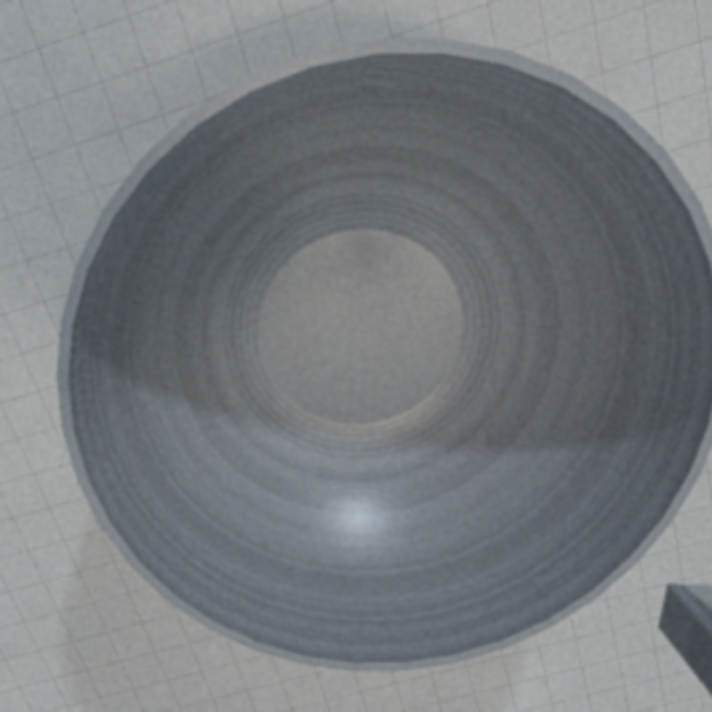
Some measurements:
Compute the lateral displacement of the bowl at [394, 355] from the center of the fingertips.
right 3.7 centimeters
Is the point at [262, 509] on the gripper's line, within 2 centimeters? Reply YES or NO.
NO
Need the left-right offset of the point at [655, 637] wrt the fingertips.
right 15.0 centimeters
in gripper-cam coordinates, is the point at [655, 637] an up move or a down move?
down
